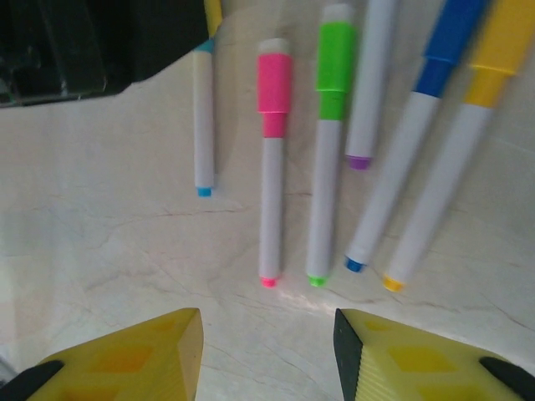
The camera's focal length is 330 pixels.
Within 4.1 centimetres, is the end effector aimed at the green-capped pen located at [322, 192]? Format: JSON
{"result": true}
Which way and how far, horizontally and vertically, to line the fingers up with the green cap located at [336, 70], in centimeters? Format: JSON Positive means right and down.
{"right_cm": 2.6, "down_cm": -6.2}
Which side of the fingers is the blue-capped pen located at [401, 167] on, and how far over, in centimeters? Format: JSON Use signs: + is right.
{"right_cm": 4.9}
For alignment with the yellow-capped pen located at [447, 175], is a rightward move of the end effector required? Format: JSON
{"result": true}
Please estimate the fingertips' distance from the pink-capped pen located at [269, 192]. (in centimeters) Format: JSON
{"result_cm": 7.4}
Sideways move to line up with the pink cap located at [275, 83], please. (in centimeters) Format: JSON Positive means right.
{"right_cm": 0.3}
